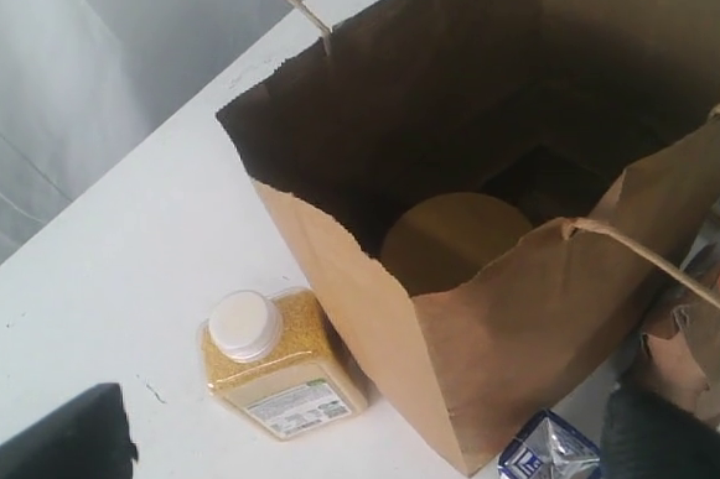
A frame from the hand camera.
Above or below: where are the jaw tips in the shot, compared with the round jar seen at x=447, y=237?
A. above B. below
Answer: B
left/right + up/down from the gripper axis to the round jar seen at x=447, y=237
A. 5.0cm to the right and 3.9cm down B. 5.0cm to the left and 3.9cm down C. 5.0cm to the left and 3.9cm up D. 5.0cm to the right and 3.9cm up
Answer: A
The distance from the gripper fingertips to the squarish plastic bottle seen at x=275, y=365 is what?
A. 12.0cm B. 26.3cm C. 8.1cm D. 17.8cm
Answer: B
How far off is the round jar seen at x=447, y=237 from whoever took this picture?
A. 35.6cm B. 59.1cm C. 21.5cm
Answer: A
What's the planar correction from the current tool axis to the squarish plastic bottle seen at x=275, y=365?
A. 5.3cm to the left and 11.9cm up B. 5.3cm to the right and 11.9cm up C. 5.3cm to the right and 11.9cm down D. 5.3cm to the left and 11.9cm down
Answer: D
